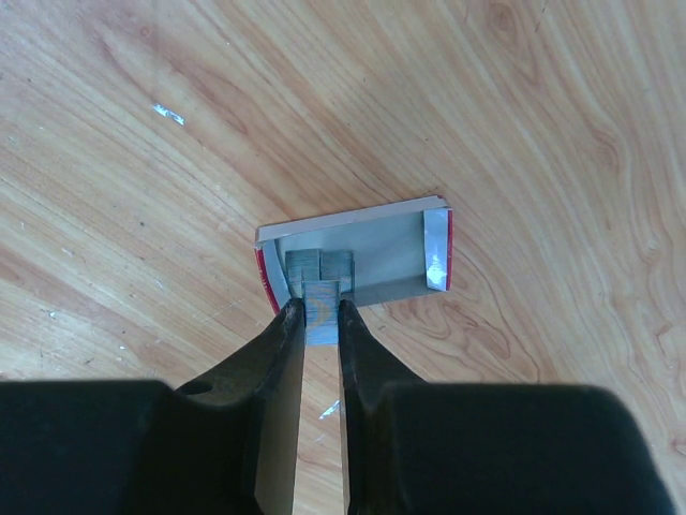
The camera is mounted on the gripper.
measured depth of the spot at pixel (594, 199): 15.5 cm
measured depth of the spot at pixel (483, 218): 15.5 cm
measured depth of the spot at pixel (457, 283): 17.3 cm
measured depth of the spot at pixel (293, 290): 15.8 cm
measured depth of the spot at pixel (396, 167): 14.0 cm
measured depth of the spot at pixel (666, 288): 18.6 cm
